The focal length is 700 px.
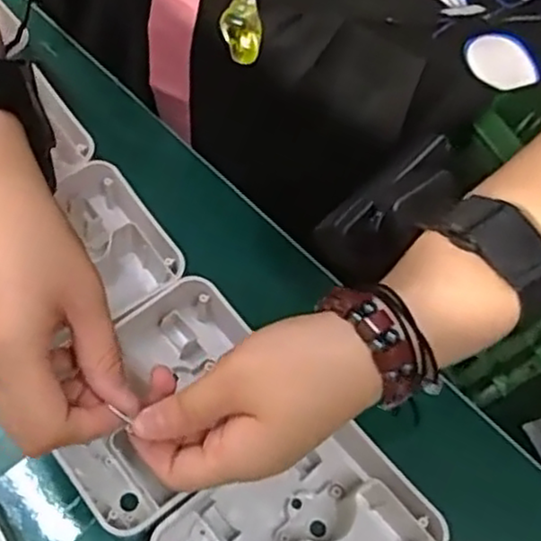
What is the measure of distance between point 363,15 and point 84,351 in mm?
166

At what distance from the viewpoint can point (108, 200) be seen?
1.463 feet

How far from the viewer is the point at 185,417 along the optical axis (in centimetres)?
28.2

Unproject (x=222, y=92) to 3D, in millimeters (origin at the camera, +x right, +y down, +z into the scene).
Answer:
(-31, -104, 418)

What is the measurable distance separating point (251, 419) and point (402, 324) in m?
0.067

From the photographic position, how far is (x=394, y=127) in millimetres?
398

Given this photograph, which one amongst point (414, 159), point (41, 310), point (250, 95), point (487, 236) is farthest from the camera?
point (250, 95)

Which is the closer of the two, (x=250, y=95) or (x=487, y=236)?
(x=487, y=236)

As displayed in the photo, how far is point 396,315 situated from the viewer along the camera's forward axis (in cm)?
27.5

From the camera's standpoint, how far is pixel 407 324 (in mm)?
273

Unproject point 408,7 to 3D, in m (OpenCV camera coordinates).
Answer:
(0.045, -0.090, 0.256)

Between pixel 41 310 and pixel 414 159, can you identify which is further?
pixel 414 159

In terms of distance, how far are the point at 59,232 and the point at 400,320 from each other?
13.6cm

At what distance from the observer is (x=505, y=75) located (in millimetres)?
301

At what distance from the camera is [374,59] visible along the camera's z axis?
14.58 inches

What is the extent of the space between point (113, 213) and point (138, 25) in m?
0.116

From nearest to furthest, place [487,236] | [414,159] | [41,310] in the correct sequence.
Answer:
[41,310] < [487,236] < [414,159]

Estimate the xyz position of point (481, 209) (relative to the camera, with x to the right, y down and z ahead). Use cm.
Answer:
(8.2, -2.4, 29.9)

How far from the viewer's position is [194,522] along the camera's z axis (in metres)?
0.372

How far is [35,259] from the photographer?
260 mm

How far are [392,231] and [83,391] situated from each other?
0.495 ft

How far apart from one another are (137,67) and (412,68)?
18.0 centimetres

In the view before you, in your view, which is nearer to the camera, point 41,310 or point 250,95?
point 41,310
